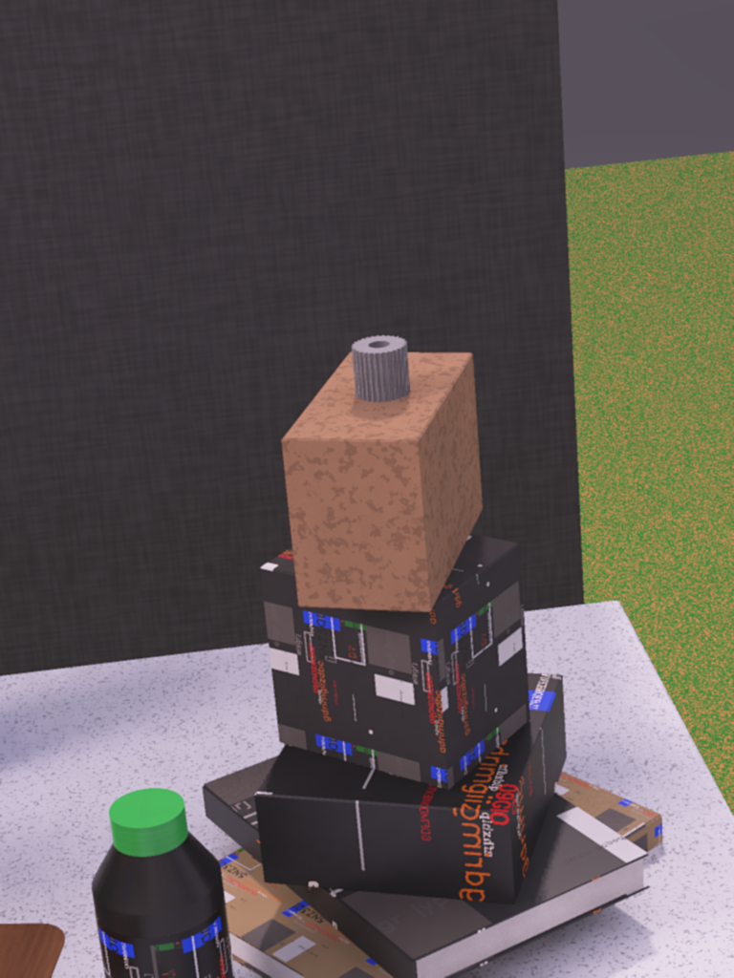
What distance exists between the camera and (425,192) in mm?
1259

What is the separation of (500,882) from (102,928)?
0.166m

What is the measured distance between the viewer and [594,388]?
385.7cm

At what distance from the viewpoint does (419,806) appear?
2.820 ft

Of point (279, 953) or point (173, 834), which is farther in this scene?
point (279, 953)

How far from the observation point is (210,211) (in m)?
1.249

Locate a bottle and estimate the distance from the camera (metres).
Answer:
(160,894), 0.809 metres

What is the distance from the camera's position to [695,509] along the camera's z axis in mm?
3306

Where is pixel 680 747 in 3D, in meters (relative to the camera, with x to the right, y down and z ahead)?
(0.157, 0.129, 1.038)

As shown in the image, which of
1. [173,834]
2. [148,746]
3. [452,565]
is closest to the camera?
[173,834]

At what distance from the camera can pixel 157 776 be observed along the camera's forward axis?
3.453 feet

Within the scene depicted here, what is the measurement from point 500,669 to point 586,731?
0.187 metres

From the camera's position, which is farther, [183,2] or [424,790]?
[183,2]

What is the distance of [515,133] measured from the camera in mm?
1252

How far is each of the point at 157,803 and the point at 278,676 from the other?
102 millimetres

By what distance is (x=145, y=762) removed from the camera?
1067 millimetres

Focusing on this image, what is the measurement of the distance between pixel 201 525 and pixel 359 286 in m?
0.186

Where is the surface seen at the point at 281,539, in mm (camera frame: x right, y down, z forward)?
(-55, 32, 1334)
